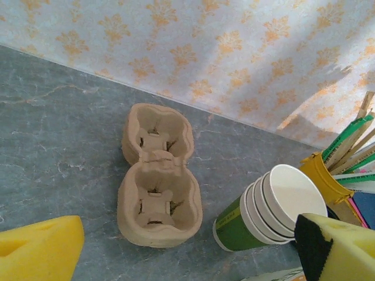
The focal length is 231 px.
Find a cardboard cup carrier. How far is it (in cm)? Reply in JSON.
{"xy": [157, 176], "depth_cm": 32.4}
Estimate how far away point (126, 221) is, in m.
0.261
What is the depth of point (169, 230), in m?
0.275
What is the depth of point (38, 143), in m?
0.347
